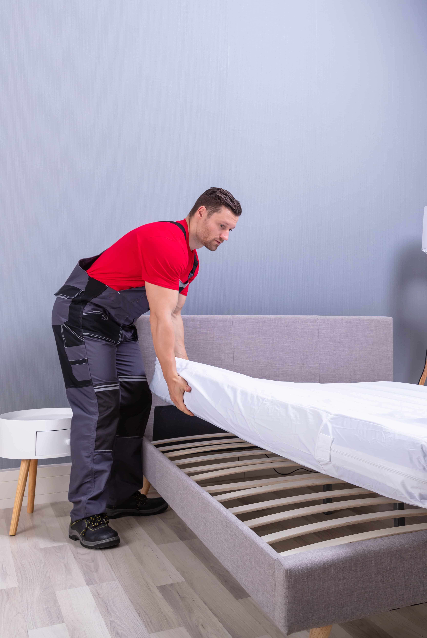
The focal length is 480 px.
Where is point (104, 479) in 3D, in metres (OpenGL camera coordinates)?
(-0.40, -0.58, -1.74)

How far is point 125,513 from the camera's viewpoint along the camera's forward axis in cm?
192

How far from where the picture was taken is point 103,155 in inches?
87.0

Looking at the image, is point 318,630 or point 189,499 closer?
point 318,630

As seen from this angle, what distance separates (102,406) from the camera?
1738 mm

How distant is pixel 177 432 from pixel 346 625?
1.06 meters

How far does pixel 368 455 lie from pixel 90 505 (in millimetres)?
1148

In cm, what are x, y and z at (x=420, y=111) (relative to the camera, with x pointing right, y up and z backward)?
(129, 129, -298)

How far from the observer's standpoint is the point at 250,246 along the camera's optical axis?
2510mm

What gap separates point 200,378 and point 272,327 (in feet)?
2.95

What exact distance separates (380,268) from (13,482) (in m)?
2.26

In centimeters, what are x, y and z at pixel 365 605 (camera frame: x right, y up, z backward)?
(29, -54, -90)

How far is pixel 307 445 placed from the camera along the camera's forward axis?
1049mm

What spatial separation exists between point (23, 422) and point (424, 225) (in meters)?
2.23

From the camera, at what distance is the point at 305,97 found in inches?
105

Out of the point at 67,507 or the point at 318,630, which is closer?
the point at 318,630

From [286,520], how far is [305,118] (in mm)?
2079

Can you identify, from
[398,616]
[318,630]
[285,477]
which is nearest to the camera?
[318,630]

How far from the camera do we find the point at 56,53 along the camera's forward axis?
213 cm

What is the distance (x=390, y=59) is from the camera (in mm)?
2887

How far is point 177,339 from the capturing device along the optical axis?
193 centimetres

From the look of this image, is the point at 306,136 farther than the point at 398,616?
Yes

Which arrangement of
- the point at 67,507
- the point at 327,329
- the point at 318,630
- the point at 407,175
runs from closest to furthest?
the point at 318,630
the point at 67,507
the point at 327,329
the point at 407,175
